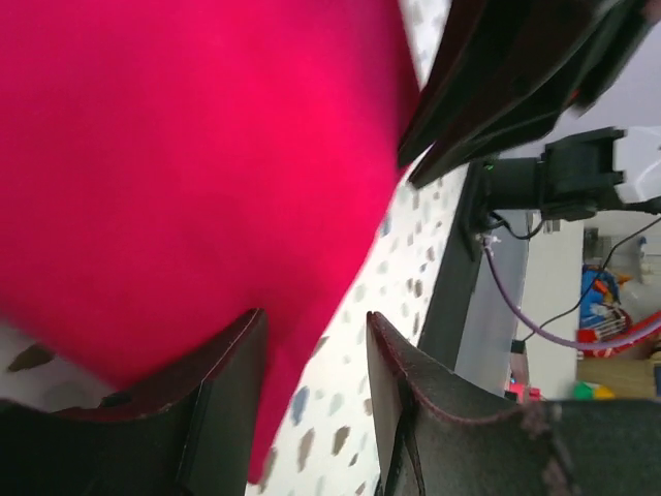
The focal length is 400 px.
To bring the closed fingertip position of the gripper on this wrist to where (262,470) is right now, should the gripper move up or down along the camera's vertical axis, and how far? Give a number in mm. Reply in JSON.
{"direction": "down", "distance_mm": 72}

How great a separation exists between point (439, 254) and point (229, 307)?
0.297 m

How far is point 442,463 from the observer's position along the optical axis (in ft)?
0.175

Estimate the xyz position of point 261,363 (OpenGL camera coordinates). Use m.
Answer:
(-0.025, -0.038, -0.135)

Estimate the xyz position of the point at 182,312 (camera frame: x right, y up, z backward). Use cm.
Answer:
(-4.3, -1.7, -11.1)

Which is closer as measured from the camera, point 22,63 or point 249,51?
point 22,63

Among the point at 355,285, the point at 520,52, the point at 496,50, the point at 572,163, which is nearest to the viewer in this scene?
the point at 520,52

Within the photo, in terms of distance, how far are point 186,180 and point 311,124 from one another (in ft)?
0.192

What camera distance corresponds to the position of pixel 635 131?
0.383 m

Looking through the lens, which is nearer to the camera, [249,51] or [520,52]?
[249,51]

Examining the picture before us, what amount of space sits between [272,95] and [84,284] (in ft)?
0.257

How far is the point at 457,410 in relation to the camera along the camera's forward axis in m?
0.064

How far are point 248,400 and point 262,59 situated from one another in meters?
0.102

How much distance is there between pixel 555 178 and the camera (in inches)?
16.72

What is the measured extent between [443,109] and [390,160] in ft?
0.122

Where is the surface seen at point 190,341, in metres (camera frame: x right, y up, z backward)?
(-0.042, -0.026, -0.114)

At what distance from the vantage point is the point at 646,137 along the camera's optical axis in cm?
37.6

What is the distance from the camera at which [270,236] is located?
0.134m

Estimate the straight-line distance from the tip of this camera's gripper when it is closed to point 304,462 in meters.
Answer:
0.104

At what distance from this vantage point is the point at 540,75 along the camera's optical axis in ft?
0.506

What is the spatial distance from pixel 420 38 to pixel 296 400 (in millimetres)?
283

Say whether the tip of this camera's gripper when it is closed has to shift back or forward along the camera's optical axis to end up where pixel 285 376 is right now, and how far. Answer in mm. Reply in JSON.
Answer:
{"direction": "forward", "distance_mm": 26}

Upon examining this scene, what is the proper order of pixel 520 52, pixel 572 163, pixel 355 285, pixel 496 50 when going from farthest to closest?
pixel 572 163 → pixel 355 285 → pixel 496 50 → pixel 520 52

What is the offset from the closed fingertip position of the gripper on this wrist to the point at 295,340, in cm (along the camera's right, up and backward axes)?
(-1.0, -1.5, -3.0)

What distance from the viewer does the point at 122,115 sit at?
91 millimetres

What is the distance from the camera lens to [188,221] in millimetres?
108
